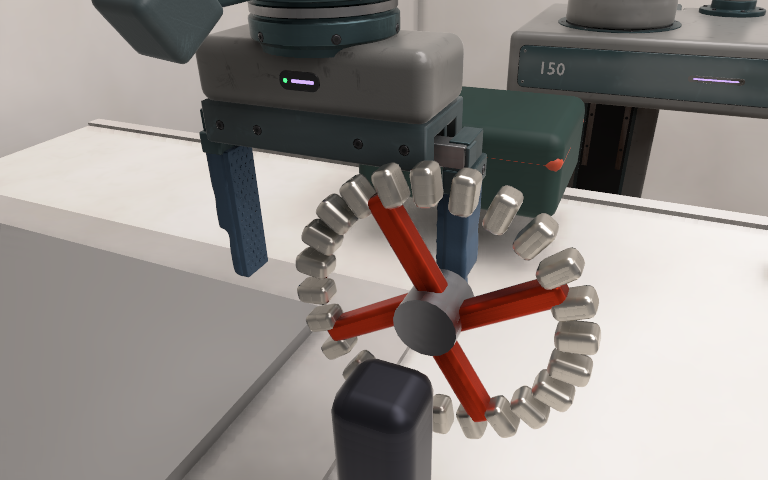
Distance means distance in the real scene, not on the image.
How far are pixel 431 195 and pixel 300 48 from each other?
0.08 metres

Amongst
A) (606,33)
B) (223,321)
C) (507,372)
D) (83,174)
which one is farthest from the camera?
(606,33)

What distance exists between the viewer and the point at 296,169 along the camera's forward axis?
2.336 ft

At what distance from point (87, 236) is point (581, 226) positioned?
1.569 feet

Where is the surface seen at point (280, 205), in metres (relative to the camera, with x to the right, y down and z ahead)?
(-0.111, -0.037, 0.624)

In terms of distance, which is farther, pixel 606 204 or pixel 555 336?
pixel 606 204

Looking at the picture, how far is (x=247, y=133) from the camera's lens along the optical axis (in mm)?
264

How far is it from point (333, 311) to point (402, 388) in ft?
0.24

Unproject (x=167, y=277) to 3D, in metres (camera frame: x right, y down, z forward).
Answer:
(-0.176, 0.031, 0.474)

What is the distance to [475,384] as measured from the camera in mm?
242

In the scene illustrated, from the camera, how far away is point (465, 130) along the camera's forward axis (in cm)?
24.8

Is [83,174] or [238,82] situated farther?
[83,174]

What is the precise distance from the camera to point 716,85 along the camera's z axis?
723mm

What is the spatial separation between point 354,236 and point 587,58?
434 mm

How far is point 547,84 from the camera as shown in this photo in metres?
0.81

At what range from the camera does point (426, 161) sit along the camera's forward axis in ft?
0.68

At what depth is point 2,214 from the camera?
2.000ft

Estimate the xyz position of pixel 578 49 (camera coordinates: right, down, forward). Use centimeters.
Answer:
(25.7, -25.2, 77.0)

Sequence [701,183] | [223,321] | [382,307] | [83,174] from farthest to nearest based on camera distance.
[701,183] → [83,174] → [223,321] → [382,307]

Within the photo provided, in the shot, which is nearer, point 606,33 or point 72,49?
point 606,33

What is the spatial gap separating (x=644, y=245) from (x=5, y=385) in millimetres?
512

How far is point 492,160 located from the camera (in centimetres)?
46.9

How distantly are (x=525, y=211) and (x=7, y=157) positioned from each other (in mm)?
686
